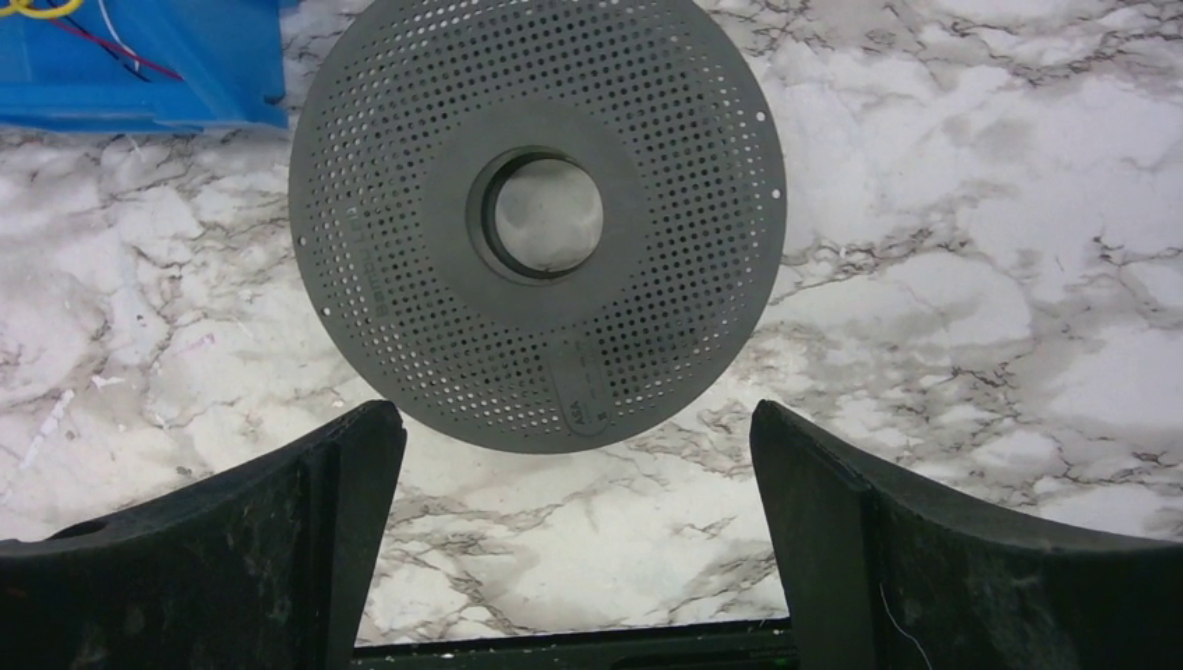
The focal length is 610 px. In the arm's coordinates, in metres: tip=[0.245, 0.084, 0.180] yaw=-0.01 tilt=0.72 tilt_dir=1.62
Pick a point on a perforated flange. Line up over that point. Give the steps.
Perforated flange: pixel (536, 363)
Going straight down, the gripper lands at: (594, 346)
Error right in the image ≈ -0.024 m
Error up in the image ≈ -0.008 m
Image right, in the arm's axes = (cos(yaw), sin(yaw)) = (cos(-0.01), sin(-0.01)) = (1.000, -0.010)
Image up, in the arm's axes = (-sin(yaw), cos(yaw)) = (0.010, 1.000)
Move = error right × image right + error up × image up = -0.024 × (1.000, -0.010) + (-0.008) × (0.010, 1.000) = (-0.024, -0.008) m
Goal = tip + move = (0.245, 0.084) + (-0.024, -0.008) = (0.221, 0.076) m
Distance to move = √((-0.024)² + (-0.008)²) = 0.025 m
Already lined up (within 0.02 m)? 0.025 ≥ 0.02, so no
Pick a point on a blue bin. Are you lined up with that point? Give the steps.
Blue bin: pixel (71, 91)
Going straight down, the gripper lands at: (594, 346)
Error right in the image ≈ -0.213 m
Error up in the image ≈ 0.104 m
Image right, in the arm's axes = (cos(yaw), sin(yaw)) = (cos(-0.01), sin(-0.01)) = (1.000, -0.010)
Image up, in the arm's axes = (-sin(yaw), cos(yaw)) = (0.010, 1.000)
Move = error right × image right + error up × image up = -0.213 × (1.000, -0.010) + 0.104 × (0.010, 1.000) = (-0.212, 0.106) m
Goal = tip + move = (0.245, 0.084) + (-0.212, 0.106) = (0.033, 0.190) m
Distance to move = √((-0.212)² + 0.106²) = 0.237 m
Lined up (within 0.02 m)? 0.237 ≥ 0.02, so no
